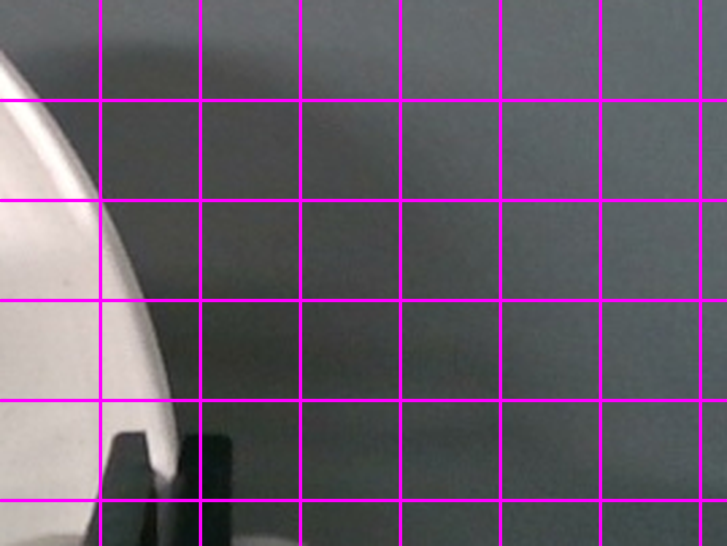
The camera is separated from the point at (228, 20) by 24 cm.
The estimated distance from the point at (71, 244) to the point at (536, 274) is 12 cm.
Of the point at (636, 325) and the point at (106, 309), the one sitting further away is the point at (636, 325).
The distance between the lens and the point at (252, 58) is 25 cm.
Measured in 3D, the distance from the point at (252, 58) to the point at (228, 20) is 1 cm.
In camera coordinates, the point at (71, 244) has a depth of 17 cm.
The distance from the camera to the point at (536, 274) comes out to 25 cm.
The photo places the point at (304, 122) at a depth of 25 cm.
